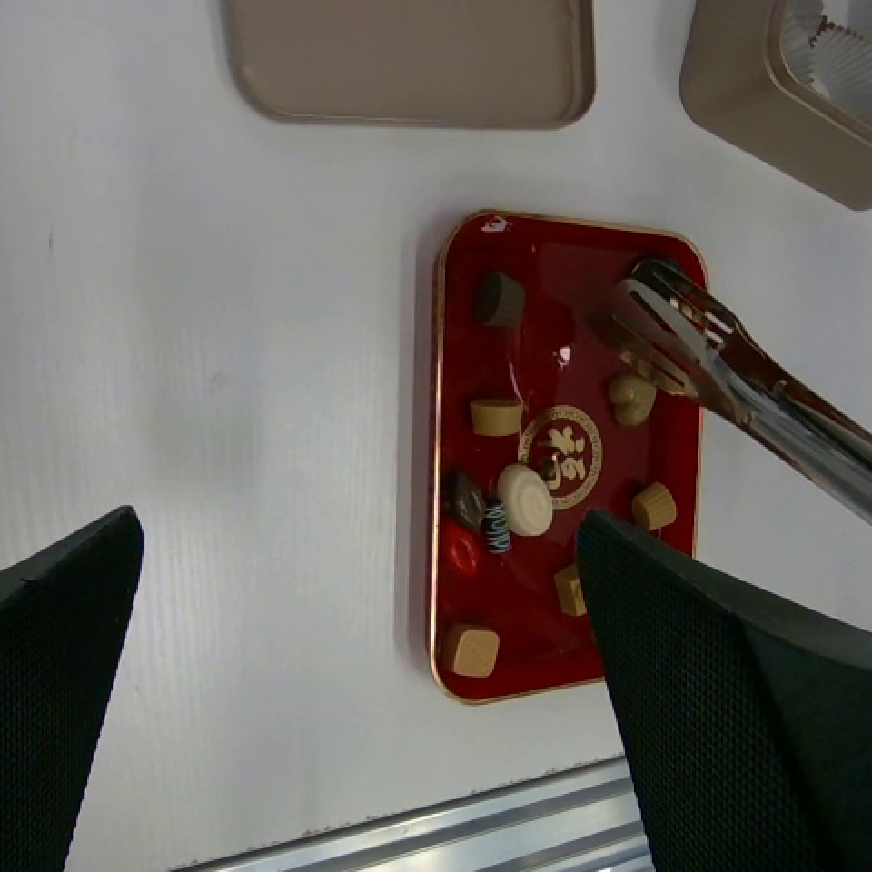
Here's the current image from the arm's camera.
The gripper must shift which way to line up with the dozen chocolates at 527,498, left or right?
right
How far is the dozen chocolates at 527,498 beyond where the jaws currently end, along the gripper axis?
12.5 centimeters
